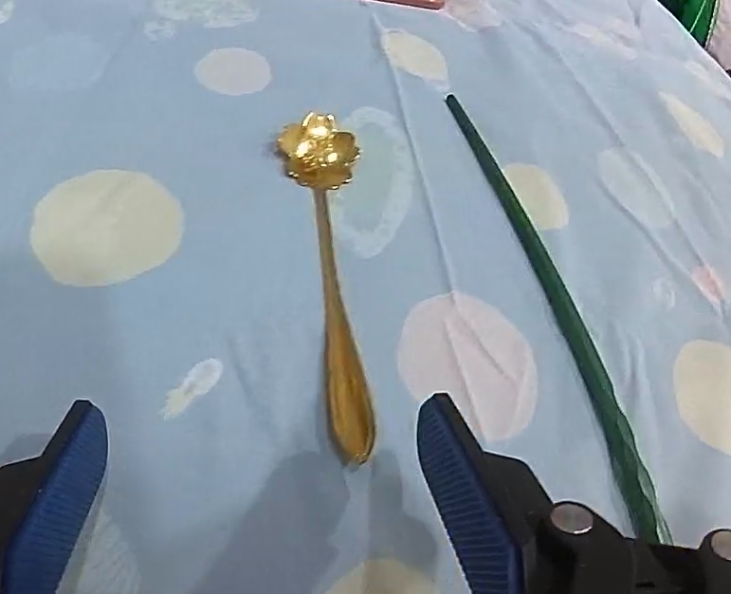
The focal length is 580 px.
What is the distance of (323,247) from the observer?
0.180 meters

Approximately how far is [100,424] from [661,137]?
1.002 feet

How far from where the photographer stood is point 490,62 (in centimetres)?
27.6

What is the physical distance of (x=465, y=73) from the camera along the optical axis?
262mm

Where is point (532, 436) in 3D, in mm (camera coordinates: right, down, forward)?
(50, 41, 163)

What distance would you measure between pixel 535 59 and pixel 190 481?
0.272 metres

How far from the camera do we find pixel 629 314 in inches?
8.01

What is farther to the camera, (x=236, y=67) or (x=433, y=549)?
(x=236, y=67)

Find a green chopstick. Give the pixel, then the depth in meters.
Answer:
(560, 301), 0.195 meters

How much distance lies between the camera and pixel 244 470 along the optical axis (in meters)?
0.134

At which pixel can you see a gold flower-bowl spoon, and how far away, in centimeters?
[330,291], 17.1 centimeters

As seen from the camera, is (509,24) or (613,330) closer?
(613,330)

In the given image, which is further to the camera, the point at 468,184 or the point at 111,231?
the point at 468,184

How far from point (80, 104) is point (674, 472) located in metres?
0.244

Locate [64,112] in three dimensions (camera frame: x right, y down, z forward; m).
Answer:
(-0.105, -0.065, 0.180)

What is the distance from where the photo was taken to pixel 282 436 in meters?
0.142

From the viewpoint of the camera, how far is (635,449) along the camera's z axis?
0.171 metres

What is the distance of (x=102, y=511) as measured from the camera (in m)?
0.118

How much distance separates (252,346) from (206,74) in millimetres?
120
